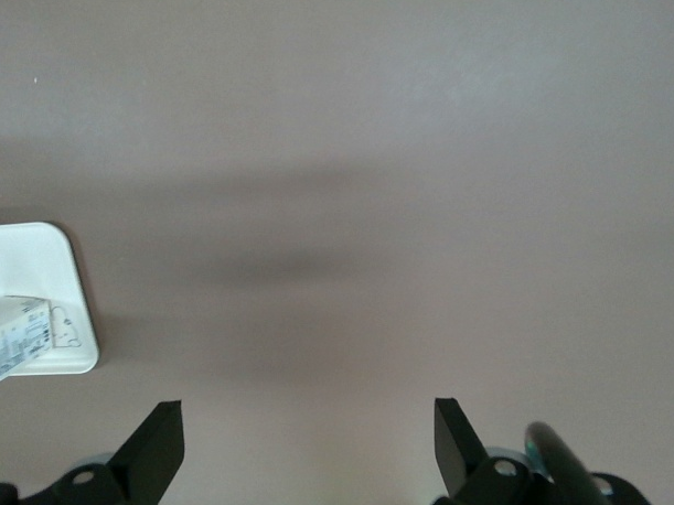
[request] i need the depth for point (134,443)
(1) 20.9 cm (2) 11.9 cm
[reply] 2
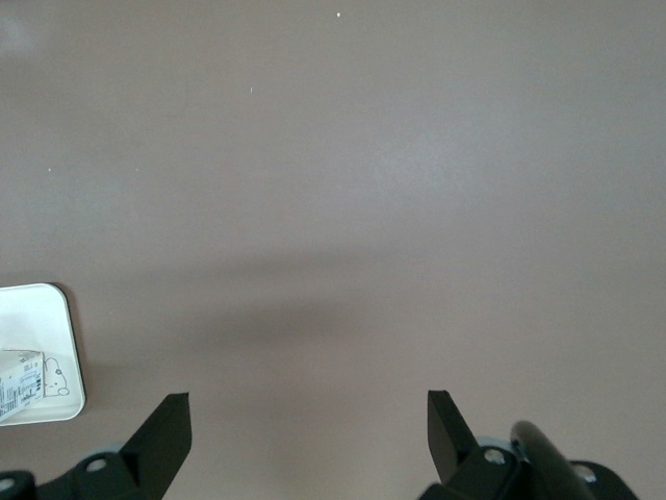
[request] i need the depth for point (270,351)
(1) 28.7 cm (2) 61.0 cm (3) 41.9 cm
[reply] 2
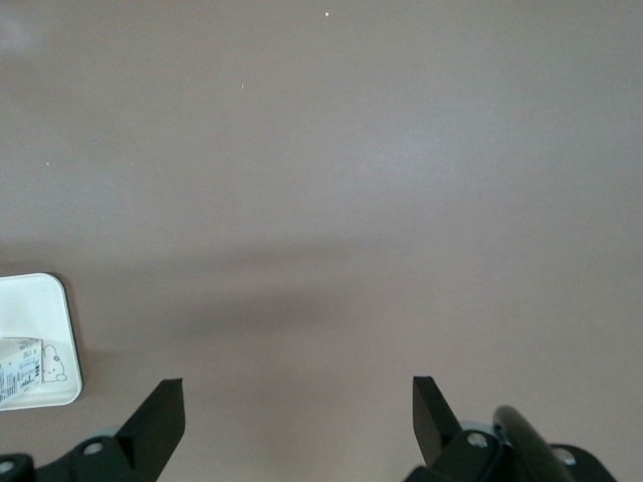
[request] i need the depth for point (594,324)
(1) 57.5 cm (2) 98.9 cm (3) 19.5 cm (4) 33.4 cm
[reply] 1
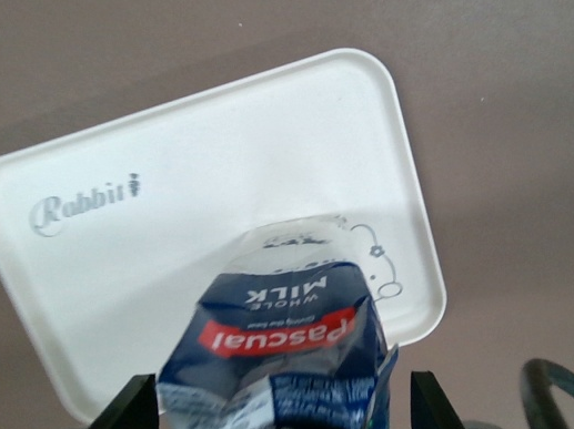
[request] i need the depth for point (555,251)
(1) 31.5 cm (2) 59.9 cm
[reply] 1
